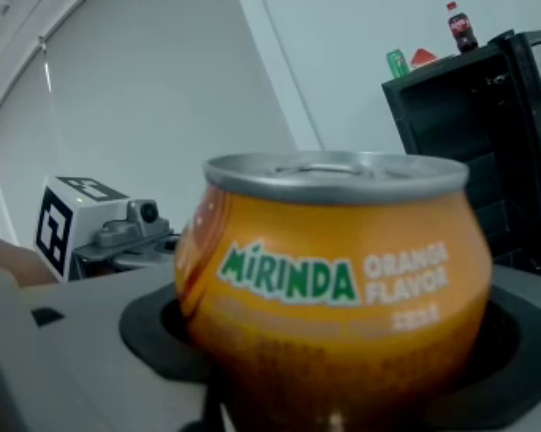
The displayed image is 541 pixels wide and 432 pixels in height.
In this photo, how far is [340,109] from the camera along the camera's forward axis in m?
0.875

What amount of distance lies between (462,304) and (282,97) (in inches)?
40.02

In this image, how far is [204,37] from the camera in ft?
3.186

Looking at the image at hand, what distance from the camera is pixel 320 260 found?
64 mm

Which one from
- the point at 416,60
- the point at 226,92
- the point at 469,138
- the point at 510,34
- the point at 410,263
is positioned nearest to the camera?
the point at 410,263

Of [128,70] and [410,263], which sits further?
[128,70]

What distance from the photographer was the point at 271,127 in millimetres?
1018

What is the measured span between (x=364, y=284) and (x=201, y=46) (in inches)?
51.02

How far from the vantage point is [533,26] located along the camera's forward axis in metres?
0.337

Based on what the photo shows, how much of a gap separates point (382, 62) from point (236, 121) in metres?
0.701

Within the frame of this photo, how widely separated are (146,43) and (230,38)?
58.4cm

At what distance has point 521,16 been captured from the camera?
354 mm

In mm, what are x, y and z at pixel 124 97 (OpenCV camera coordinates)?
(-930, -639, 1307)

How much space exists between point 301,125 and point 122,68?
1199 millimetres

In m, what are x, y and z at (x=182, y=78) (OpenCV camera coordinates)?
(-0.484, -0.656, 1.099)

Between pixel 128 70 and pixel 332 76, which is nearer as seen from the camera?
pixel 332 76

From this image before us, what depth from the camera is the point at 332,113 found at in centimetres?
89.4

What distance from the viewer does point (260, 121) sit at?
3.363 feet

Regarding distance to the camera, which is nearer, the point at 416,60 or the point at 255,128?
the point at 416,60

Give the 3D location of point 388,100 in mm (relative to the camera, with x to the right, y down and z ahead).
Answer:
(306, -298, 526)

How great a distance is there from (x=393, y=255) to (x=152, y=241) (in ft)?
0.699

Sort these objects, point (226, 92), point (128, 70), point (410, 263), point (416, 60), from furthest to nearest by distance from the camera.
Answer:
point (128, 70), point (226, 92), point (416, 60), point (410, 263)

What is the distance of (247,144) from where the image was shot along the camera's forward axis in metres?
1.097
